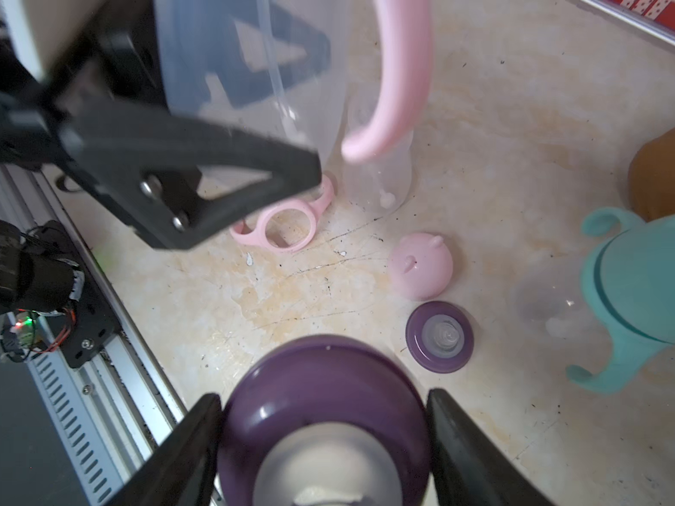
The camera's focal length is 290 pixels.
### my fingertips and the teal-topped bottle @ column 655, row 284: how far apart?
My estimate: 19.5cm.

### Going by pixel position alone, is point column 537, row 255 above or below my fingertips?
Point column 537, row 255 appears above the fingertips in the camera image.

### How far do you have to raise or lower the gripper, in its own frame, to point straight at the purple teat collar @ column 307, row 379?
Move 2.4cm up.

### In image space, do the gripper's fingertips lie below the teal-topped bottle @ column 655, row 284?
Yes.

